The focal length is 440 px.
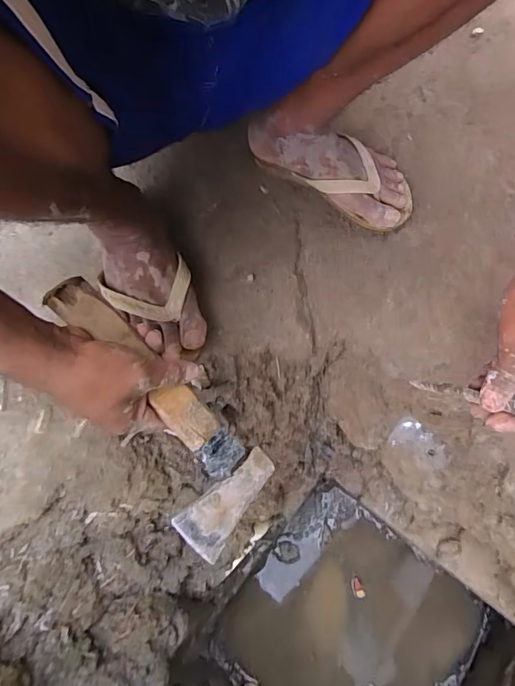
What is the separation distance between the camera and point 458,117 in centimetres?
57.6

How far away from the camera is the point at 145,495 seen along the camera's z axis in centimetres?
53.9

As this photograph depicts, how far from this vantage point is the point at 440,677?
2.736 feet

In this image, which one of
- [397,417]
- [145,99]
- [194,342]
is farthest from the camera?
[397,417]

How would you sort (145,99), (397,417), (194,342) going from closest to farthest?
(145,99) → (194,342) → (397,417)

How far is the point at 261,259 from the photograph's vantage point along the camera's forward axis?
1.821 ft

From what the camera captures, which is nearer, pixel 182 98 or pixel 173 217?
pixel 182 98

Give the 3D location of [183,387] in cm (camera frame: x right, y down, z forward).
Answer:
(-6.7, 3.7, 42.9)

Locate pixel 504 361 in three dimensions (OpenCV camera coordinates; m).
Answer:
(0.181, 0.012, 0.307)

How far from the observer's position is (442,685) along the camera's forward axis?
824mm

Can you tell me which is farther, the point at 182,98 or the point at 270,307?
the point at 270,307

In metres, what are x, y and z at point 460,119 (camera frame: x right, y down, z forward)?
(0.296, -0.327, 0.574)

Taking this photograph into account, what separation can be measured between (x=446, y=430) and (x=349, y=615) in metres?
0.519

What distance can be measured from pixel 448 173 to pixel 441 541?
49.1cm

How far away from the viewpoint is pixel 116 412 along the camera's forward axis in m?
0.379

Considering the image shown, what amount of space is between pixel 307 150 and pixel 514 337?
32.7cm

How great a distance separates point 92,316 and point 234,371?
20.0cm

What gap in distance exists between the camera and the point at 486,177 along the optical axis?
54.3cm

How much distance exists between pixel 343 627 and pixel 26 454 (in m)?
0.657

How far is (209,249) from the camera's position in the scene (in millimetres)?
565

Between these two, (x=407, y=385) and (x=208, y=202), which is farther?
(x=208, y=202)

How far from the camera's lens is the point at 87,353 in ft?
1.195

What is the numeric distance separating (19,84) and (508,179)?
1.859 ft
